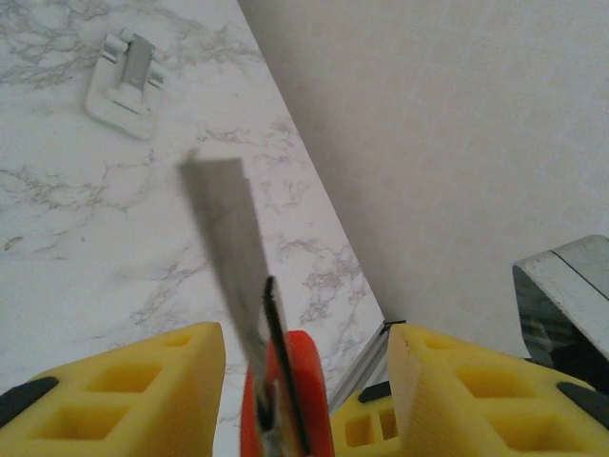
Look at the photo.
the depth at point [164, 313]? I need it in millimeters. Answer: Depth: 350 mm.
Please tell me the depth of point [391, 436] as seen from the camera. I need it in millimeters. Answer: About 138 mm.
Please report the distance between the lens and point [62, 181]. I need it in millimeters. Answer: The depth is 317 mm.
